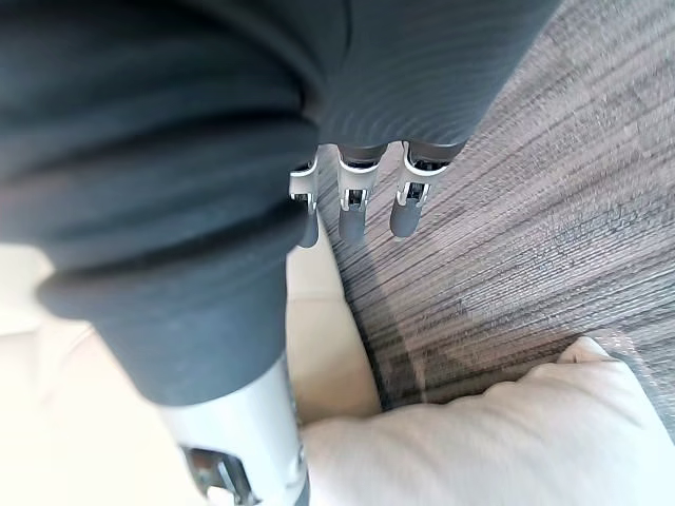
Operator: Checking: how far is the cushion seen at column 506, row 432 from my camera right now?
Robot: 0.277 m
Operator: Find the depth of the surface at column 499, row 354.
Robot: 0.375 m
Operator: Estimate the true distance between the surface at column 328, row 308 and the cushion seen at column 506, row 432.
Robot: 0.283 m
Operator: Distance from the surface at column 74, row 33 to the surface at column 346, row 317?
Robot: 0.500 m
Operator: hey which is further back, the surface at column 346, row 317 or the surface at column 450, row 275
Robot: the surface at column 346, row 317
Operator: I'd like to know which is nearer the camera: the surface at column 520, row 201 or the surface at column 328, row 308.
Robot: the surface at column 520, row 201
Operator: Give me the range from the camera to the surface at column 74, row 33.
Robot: 0.036 m
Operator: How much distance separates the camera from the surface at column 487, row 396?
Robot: 0.325 m
